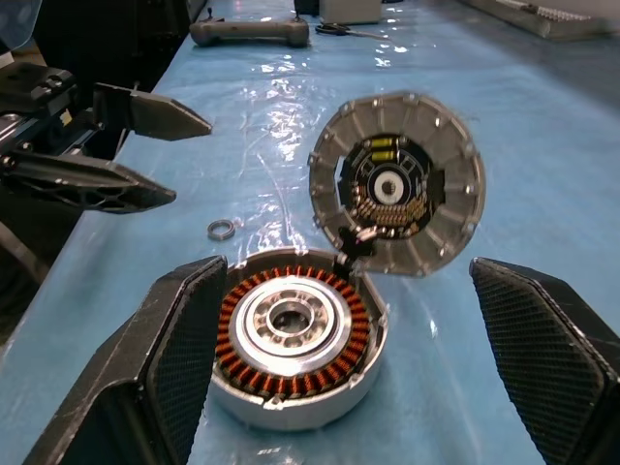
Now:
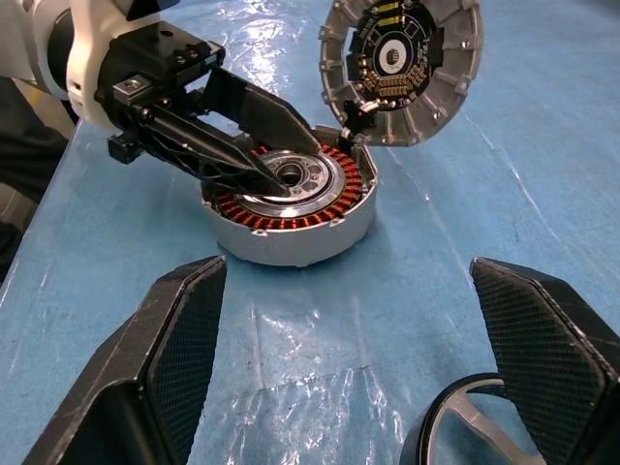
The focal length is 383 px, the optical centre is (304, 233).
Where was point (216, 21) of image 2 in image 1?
[237, 101]
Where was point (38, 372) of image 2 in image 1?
out of view
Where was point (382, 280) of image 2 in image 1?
[380, 441]
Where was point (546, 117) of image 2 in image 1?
[566, 239]
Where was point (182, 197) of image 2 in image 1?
hidden
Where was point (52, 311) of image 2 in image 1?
[19, 449]
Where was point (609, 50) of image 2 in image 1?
out of view
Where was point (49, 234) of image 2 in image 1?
[36, 345]
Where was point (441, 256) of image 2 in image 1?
[447, 413]
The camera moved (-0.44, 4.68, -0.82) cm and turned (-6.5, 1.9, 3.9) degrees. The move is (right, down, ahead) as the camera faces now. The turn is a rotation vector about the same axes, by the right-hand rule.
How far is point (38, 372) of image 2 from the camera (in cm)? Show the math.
Match in image 1: out of view, so can't triangulate
Depth ≈ 15.9 cm
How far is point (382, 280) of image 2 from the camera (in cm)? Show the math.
Match in image 1: (380, 441)
Lens distortion: small
Without the rotation = (380, 441) rotated by (6.5, -1.9, -3.9) degrees = (375, 382)
Disparity in y = 382 - 280 = 102 px
Pixels from centre = 382 - 233 = 149 px
Depth = (focal length × move down - pixels from centre × move ahead) / disparity = (383 × 4.68 - 149 × (-0.82)) / 102 = (1792.44 - (-122.18)) / 102 = 1914.62 / 102 = 18.8 cm
